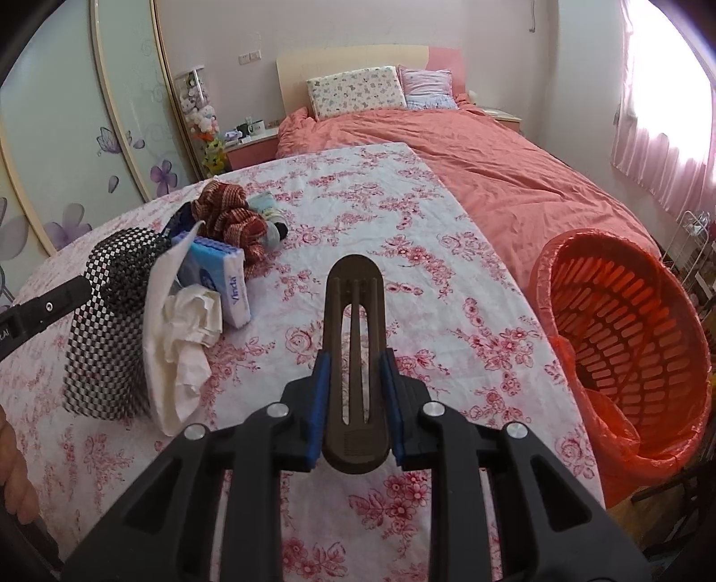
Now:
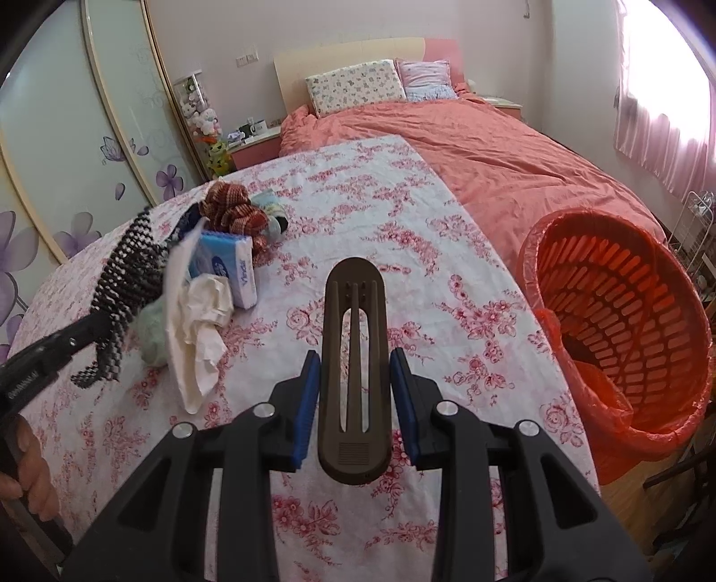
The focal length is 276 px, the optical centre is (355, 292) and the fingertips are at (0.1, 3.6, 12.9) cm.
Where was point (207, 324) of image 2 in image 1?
[191, 344]
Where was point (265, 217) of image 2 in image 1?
[263, 223]
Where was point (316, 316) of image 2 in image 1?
[319, 339]
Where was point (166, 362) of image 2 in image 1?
[145, 381]
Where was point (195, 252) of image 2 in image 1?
[185, 257]
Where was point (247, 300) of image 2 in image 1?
[239, 319]
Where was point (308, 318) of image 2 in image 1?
[309, 341]
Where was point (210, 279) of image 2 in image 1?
[197, 295]
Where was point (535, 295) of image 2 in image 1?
[549, 322]
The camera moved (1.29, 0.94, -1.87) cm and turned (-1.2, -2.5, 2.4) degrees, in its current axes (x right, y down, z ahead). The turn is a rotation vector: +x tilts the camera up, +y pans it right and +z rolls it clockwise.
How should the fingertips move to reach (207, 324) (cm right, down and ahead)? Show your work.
Match in image 1: (191, 344)
Lens distortion: too large to triangulate
Estimated depth ≈ 16.3 cm
Right of the camera ≈ -9.8 cm
Down from the camera ≈ 2.1 cm
Offset = (right, down, depth) - fingertips = (-9.8, 2.1, 16.3) - (0.1, 3.6, 12.9) = (-9.9, -1.5, 3.4) cm
Would the fingertips close on that exact spot? no
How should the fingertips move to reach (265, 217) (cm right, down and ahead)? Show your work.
Match in image 1: (263, 223)
Lens distortion: small
Without the rotation = (263, 223) rotated by (1.2, 2.5, -2.4) degrees = (273, 221)
Disparity in x = 273 - 265 = 8 px, too small to triangulate
Estimated depth ≈ 20.6 cm
Right of the camera ≈ -7.2 cm
Down from the camera ≈ -6.0 cm
Offset = (right, down, depth) - fingertips = (-7.2, -6.0, 20.6) - (0.1, 3.6, 12.9) = (-7.3, -9.6, 7.7) cm
Would the fingertips close on that exact spot? no
